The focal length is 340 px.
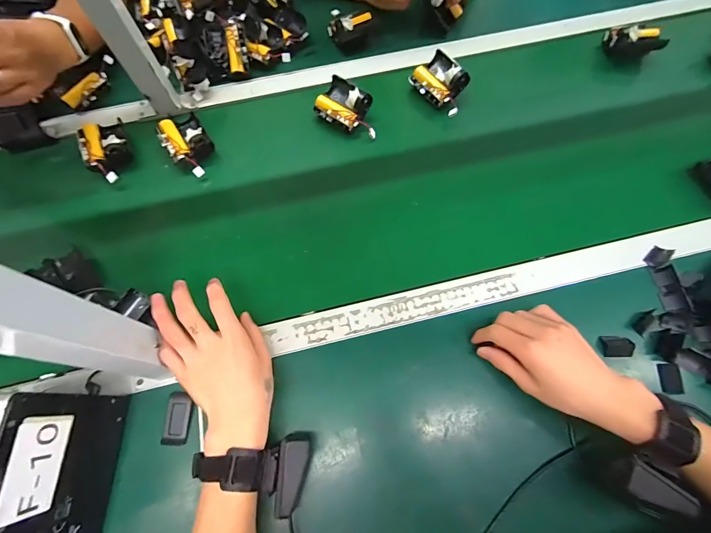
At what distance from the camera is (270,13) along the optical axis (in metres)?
0.640

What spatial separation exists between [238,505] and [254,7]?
0.785m

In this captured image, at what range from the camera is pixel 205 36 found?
1.905 feet

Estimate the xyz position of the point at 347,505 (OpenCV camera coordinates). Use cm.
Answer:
(-0.8, 25.0, 36.0)

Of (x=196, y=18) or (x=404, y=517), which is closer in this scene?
(x=404, y=517)

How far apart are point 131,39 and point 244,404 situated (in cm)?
51.0

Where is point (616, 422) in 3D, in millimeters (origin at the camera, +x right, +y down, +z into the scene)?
(243, 145, 321)

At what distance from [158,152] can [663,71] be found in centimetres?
87.8

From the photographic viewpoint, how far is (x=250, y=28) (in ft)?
2.008

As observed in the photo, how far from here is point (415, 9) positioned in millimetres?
622

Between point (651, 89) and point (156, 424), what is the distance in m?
0.955

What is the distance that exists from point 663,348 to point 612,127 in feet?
1.636

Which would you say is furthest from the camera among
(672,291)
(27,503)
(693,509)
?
(672,291)

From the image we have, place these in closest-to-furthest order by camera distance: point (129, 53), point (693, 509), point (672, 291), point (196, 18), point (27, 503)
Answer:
point (27, 503)
point (693, 509)
point (672, 291)
point (129, 53)
point (196, 18)

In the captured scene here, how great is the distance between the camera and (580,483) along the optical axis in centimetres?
35.9

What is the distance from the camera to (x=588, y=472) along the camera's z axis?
0.360 metres

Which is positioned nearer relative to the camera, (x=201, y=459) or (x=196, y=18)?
(x=201, y=459)

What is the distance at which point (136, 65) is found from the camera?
0.499 metres

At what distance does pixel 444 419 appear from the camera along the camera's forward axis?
0.390 metres

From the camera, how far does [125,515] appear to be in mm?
365

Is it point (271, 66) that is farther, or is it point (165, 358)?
point (271, 66)

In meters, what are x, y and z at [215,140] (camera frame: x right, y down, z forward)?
(-0.222, -0.200, 0.547)

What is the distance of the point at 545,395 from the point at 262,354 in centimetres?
30.0
